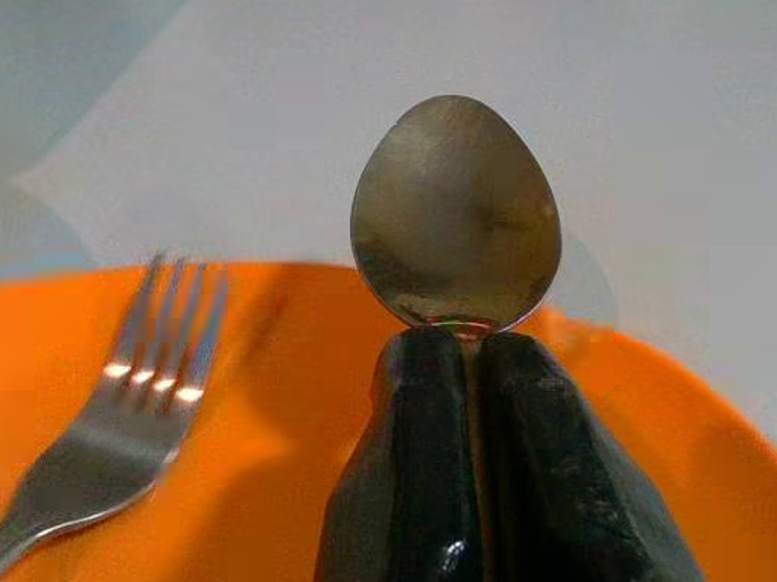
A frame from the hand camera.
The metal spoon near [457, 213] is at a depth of 121 millimeters.
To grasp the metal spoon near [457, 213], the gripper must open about 46 millimeters.
